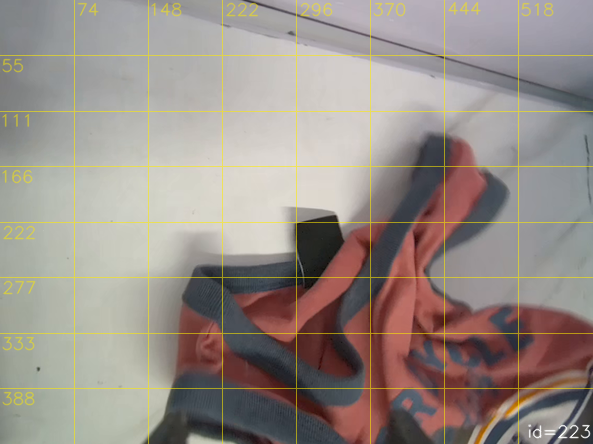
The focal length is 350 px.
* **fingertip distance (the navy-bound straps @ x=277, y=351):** 10cm
